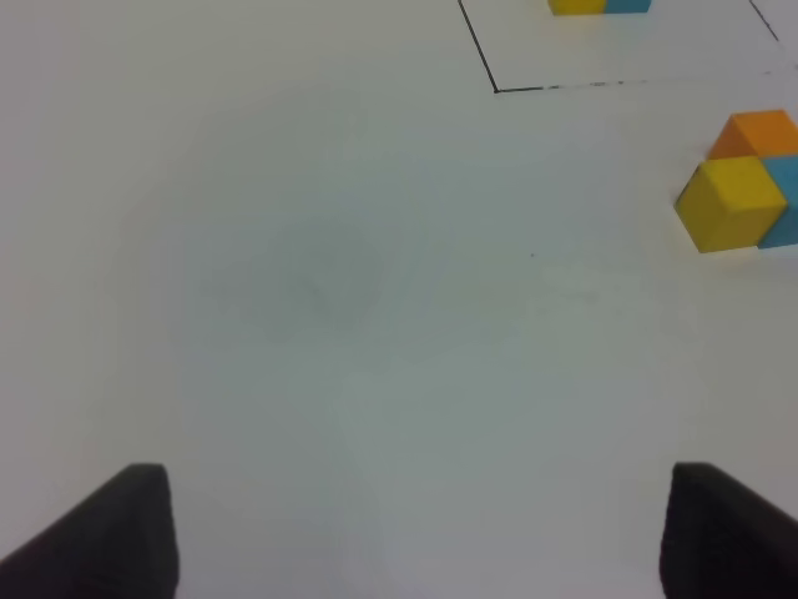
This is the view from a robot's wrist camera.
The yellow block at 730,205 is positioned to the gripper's right.
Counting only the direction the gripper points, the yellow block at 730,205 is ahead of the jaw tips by 12.6 in.
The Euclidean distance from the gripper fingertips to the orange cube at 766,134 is 16.3 in.
